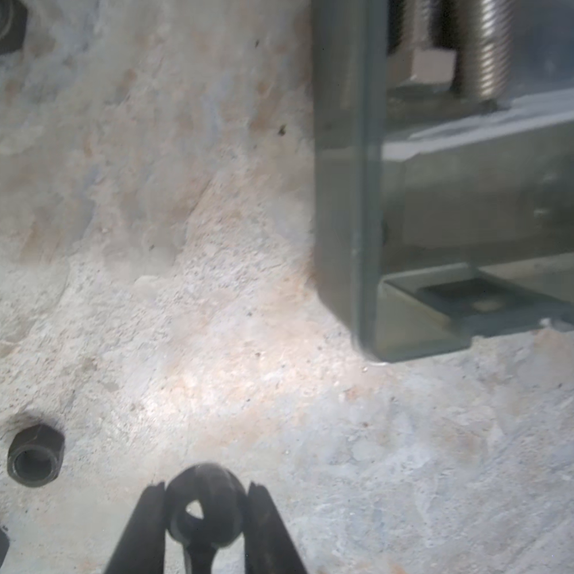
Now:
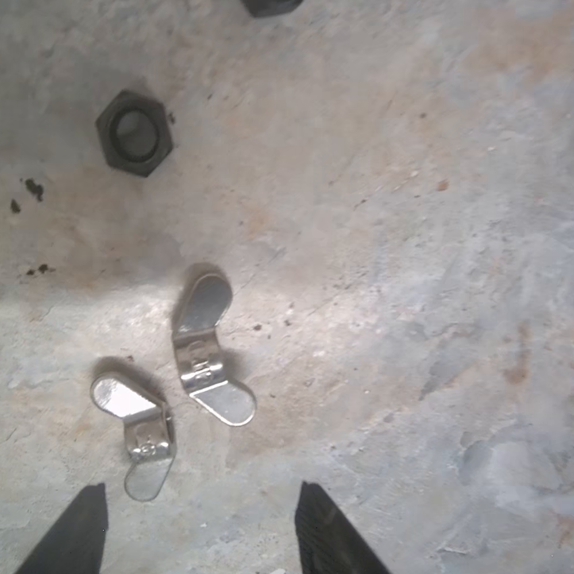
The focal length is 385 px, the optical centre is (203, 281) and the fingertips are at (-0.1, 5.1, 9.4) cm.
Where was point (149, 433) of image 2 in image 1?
out of view
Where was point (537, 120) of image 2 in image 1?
[264, 461]
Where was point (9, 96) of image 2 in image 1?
out of view
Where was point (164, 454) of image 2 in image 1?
out of view
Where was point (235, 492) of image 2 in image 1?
out of view
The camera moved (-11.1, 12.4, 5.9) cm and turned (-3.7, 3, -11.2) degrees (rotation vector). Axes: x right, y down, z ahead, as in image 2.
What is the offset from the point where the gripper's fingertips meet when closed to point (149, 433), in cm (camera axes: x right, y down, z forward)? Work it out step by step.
Match in image 1: out of view, so can't triangulate
Depth by eye ≈ 14.8 cm
Right of the camera ≈ -2.1 cm
Down from the camera ≈ 5.4 cm
Offset = (right, down, depth) - fingertips = (-2.1, 5.4, 14.8) - (-0.1, 5.1, 9.4) = (-2.0, 0.3, 5.4) cm
If I closed now, would that point be between the fingertips? no
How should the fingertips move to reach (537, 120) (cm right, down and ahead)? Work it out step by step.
Match in image 1: (264, 461)
Lens distortion: small
With the camera's turn undone = (264, 461) rotated by (3.7, -3, 11.2) degrees = (210, 437)
Disparity in x = 210 - 537 = -327 px
Pixels from centre = 210 - 203 = 7 px
Depth = (focal length * move right - pixels from centre * move ahead) / disparity = (385 * (-11.1) - 7 * 5.9) / (-327) = (-4273.5 - 41.3) / (-327) = -4314.8 / (-327) = 13.2 cm
Right of the camera ≈ 11.5 cm
Down from the camera ≈ -5.2 cm
Offset = (right, down, depth) - fingertips = (11.5, -5.2, 13.2) - (-0.1, 5.1, 9.4) = (11.6, -10.3, 3.8) cm
If I closed now, would that point be between the fingertips? no
